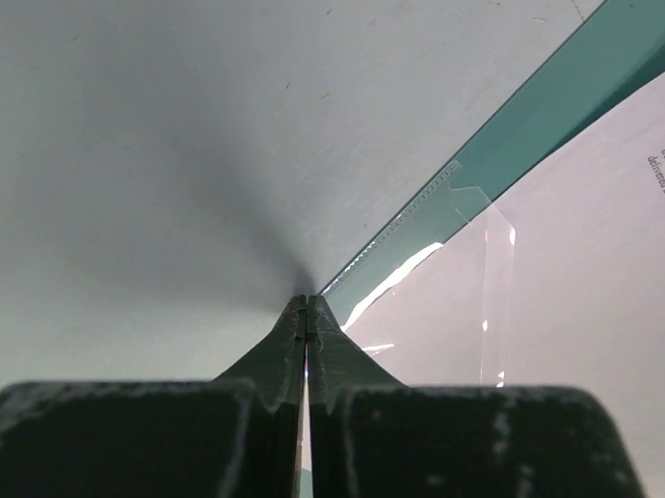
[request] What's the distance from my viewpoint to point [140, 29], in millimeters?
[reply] About 93 millimeters
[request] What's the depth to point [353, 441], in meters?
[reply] About 0.032 meters
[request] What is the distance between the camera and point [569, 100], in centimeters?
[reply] About 14.3 centimeters
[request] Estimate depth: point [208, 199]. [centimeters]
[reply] About 11.9 centimeters
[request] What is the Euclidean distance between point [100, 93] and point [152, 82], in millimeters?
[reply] About 12 millimeters
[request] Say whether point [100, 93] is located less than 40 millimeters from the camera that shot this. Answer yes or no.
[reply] No
